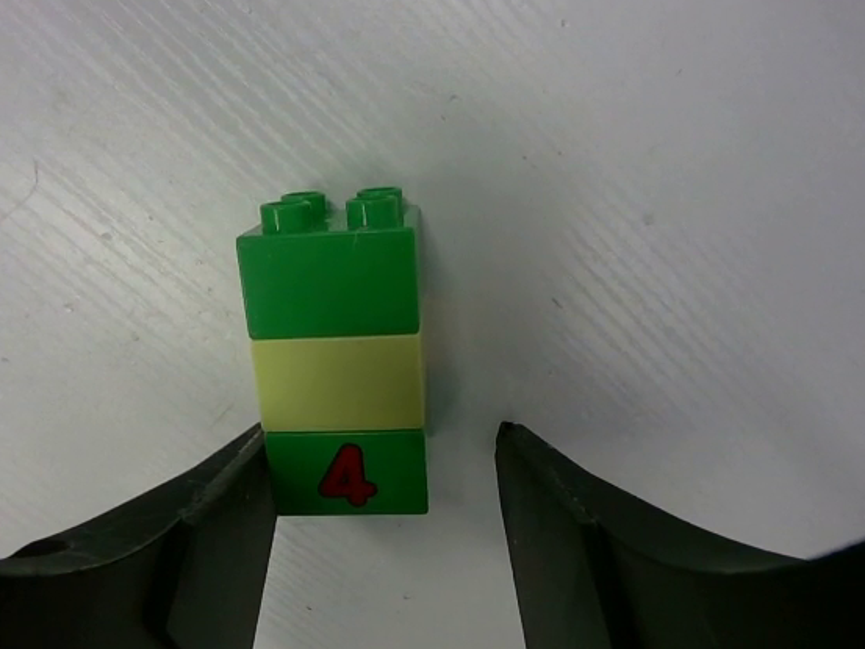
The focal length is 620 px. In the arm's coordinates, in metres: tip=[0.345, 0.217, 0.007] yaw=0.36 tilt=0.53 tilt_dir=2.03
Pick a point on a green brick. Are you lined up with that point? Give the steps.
Green brick: at (394, 454)
Spot straight below the gripper: (387, 435)
Offset right in the image ≈ 0.003 m
Offset up in the image ≈ 0.011 m, after correcting for the viewing angle (in raw pixels, the point is below the landing spot)
Image right, in the arm's axes = (cos(yaw), sin(yaw)) = (cos(0.36), sin(0.36)) = (0.936, 0.352)
Image up, in the arm's axes = (-sin(yaw), cos(yaw)) = (-0.352, 0.936)
Move = offset right × image right + offset up × image up = 0.003 × (0.936, 0.352) + 0.011 × (-0.352, 0.936) = (-0.001, 0.011) m
New position = tip + move = (0.345, 0.217) + (-0.001, 0.011) = (0.344, 0.228) m
Length of the move = √((-0.001)² + 0.011²) = 0.011 m
Lined up (within 0.02 m)? 0.011 < 0.02, so yes
